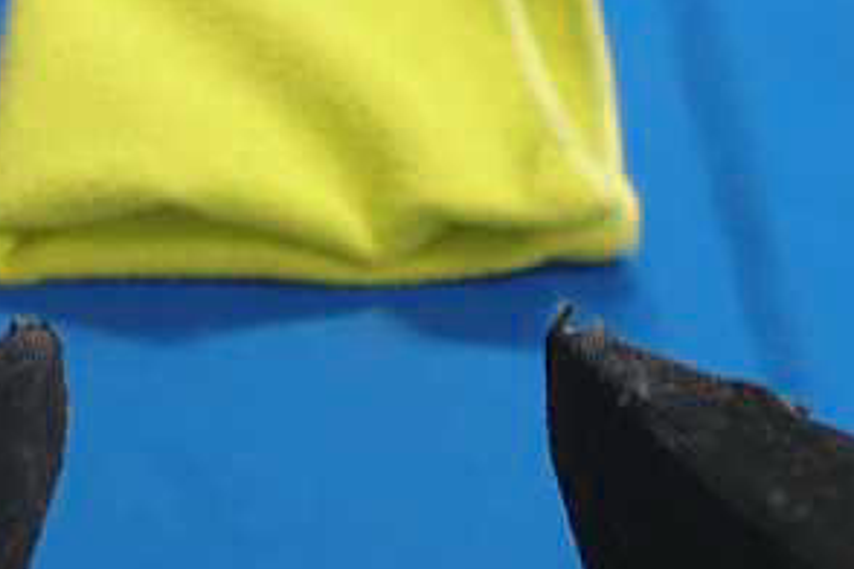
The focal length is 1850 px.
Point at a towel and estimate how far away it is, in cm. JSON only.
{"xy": [277, 74], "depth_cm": 43.7}
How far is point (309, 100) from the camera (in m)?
0.43
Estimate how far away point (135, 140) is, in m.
0.41
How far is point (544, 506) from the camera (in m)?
0.37
